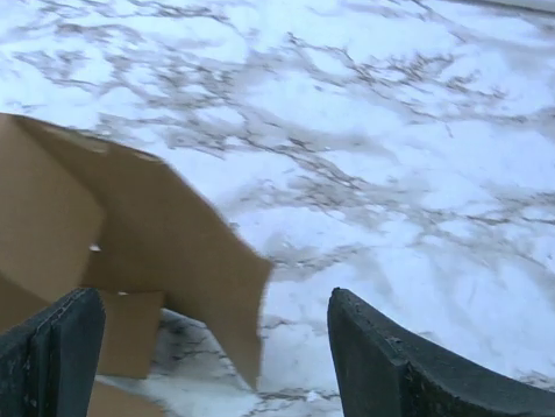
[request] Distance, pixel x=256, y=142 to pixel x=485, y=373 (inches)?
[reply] The direct distance between pixel x=256, y=142 and pixel x=485, y=373 works out to 13.7 inches.
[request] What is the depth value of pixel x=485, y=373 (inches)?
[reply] The range from the camera to pixel x=485, y=373 is 3.4 inches.
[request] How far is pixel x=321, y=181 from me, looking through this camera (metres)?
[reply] Pixel x=321, y=181 is at a depth of 0.405 metres.
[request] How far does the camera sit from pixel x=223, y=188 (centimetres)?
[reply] From the lens, pixel x=223, y=188 is about 39.8 centimetres away.
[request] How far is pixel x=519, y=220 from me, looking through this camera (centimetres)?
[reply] The depth of pixel x=519, y=220 is 39.8 centimetres.
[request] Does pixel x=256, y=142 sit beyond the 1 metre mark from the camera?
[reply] no
